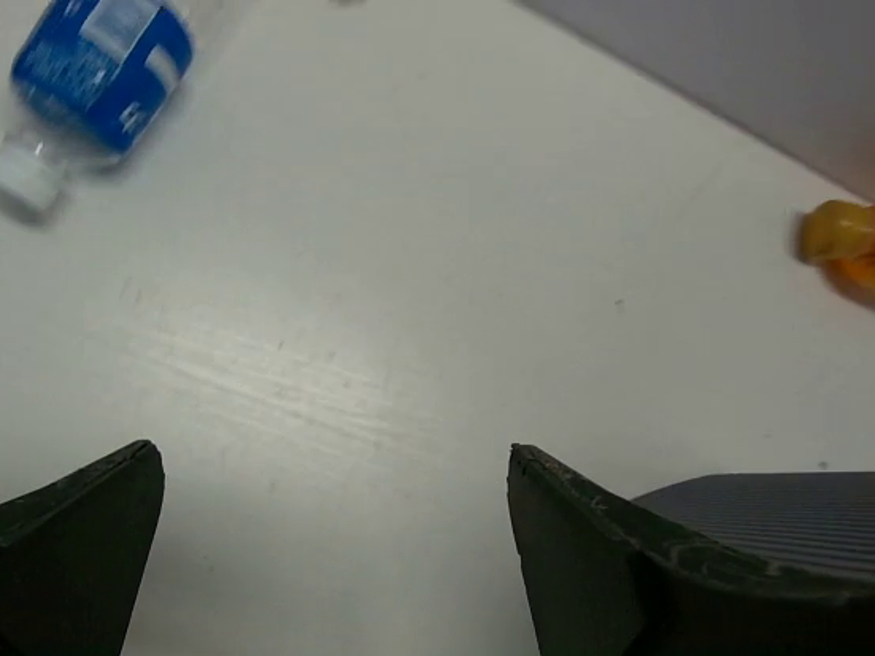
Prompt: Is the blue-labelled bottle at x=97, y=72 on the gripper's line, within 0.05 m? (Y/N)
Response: N.

